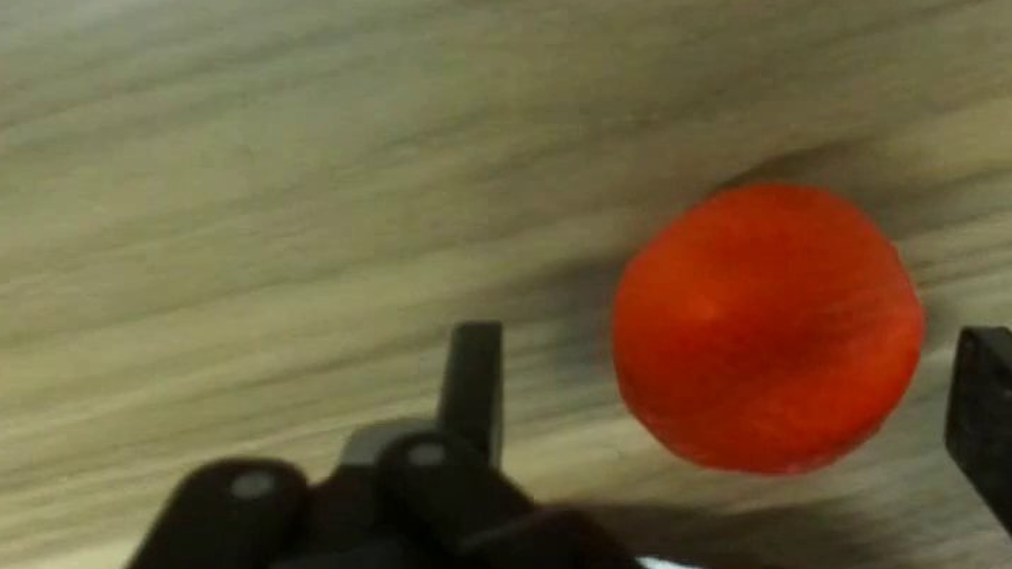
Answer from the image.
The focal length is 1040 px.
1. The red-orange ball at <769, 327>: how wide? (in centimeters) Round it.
roughly 4 centimeters
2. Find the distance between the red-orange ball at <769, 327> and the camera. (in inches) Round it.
Somewhere near 5 inches.
